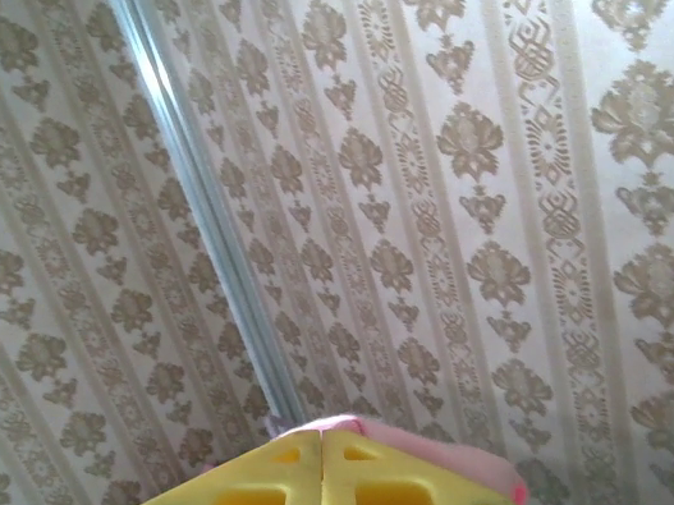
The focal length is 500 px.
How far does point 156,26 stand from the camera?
29.21 inches

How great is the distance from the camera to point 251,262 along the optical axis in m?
0.849

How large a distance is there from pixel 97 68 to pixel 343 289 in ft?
1.601

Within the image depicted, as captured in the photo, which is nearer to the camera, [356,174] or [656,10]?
[656,10]

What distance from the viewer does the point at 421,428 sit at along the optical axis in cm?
70.7

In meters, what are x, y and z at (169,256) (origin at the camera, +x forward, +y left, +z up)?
(0.810, 0.276, -0.007)

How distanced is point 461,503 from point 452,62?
0.433 m

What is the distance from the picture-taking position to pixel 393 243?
58.9 centimetres

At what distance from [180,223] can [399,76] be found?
0.480 meters

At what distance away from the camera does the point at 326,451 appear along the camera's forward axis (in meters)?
0.080

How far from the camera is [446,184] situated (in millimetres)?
500

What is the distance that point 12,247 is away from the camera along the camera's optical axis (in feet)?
2.156

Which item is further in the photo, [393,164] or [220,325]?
[220,325]

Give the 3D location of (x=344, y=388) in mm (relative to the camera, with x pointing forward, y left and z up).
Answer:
(807, -12, -220)

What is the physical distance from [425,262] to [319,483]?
1.659 ft

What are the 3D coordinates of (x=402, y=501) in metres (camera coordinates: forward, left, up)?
(0.072, -0.009, -0.036)

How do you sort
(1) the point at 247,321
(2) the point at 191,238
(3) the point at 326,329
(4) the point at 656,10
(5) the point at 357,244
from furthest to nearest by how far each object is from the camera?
(1) the point at 247,321 → (2) the point at 191,238 → (3) the point at 326,329 → (5) the point at 357,244 → (4) the point at 656,10

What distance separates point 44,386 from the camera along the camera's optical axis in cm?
69.0

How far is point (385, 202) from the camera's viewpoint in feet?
1.866

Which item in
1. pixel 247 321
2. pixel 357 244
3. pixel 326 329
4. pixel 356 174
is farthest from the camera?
pixel 247 321

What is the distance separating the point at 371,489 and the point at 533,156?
1.330ft

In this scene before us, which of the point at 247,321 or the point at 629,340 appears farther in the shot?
the point at 247,321

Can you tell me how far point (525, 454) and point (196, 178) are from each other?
61.4cm
